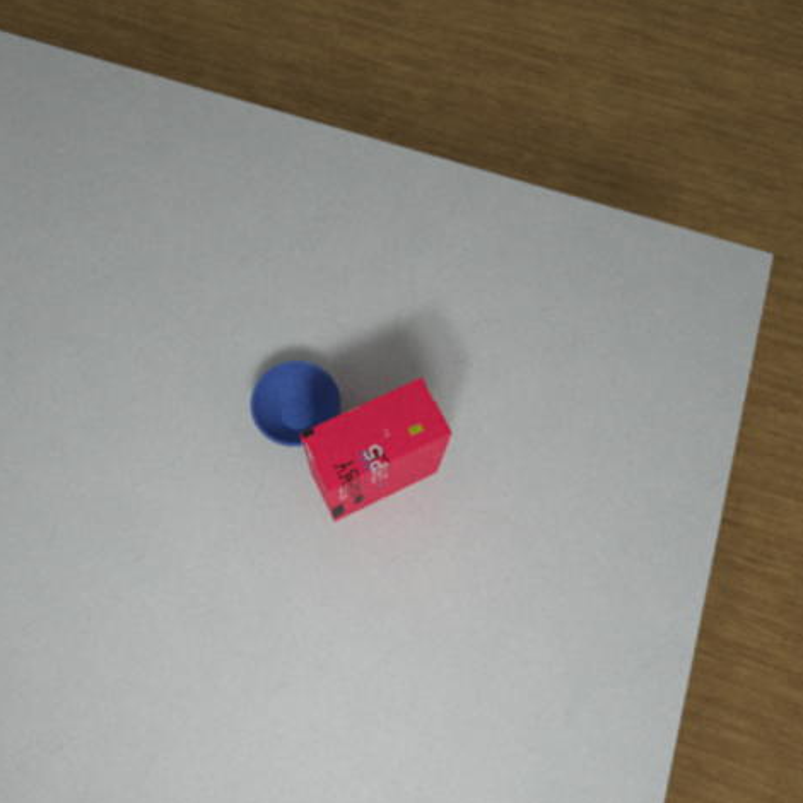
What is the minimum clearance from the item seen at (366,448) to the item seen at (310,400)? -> About 19 mm
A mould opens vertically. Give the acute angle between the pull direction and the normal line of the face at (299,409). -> About 0 deg
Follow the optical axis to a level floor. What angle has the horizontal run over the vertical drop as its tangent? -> About 19 deg
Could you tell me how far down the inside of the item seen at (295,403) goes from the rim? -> About 36 mm
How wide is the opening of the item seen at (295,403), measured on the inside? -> About 89 mm
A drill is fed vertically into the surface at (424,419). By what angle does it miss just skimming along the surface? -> About 90 deg
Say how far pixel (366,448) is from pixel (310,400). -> About 191 mm
